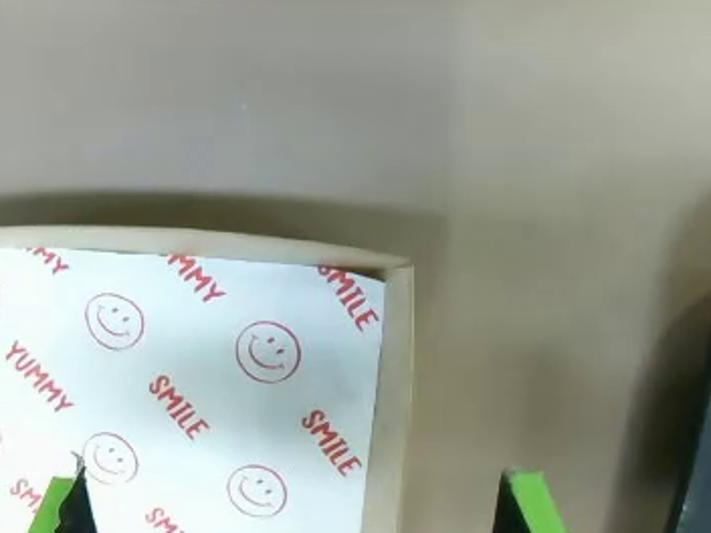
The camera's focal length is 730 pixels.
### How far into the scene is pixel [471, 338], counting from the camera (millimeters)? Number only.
196

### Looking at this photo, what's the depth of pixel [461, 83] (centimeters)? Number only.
18.3

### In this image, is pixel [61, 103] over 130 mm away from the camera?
Yep

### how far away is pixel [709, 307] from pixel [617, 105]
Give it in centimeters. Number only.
6.2

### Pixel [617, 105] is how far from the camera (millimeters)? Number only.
182

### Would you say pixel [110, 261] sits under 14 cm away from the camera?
Nope

